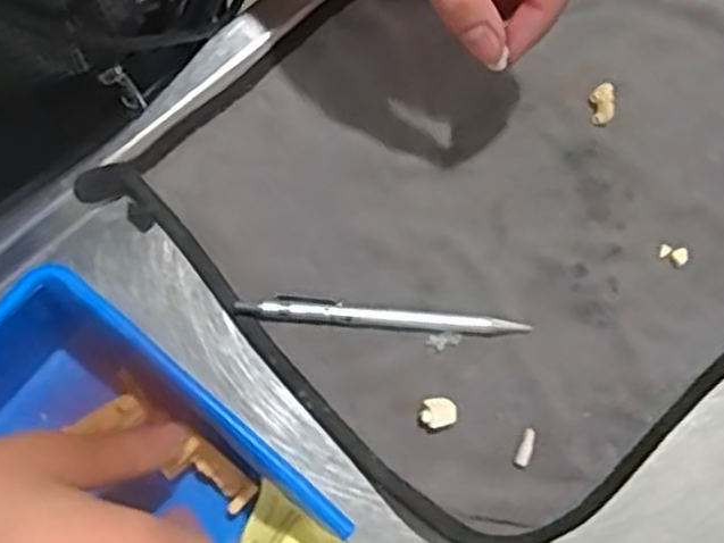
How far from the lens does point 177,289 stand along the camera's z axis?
0.411 metres

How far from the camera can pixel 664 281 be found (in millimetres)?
418

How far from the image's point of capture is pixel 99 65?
371 millimetres

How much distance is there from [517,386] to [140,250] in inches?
7.53

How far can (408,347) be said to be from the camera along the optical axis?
1.334 ft

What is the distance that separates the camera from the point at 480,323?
1.331 ft

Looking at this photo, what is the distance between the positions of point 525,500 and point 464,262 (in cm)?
11.2

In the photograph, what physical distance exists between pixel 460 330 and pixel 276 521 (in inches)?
4.77

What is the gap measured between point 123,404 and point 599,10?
310mm

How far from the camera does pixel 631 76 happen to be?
1.432ft

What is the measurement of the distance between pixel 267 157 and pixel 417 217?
7.9 cm

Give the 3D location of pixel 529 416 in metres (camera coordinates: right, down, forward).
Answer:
(0.077, 0.067, 0.400)

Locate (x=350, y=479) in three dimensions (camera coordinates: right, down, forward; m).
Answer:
(-0.005, 0.095, 0.394)

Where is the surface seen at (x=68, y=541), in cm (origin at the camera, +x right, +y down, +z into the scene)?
(-9.1, 8.4, 26.3)

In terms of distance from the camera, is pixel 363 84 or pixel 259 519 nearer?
pixel 259 519

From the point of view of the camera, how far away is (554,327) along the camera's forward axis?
40.9 centimetres

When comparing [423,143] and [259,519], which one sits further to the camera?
[423,143]

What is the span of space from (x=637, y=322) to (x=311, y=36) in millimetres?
211

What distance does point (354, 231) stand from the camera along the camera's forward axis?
41.3 cm

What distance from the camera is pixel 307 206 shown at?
1.362 feet
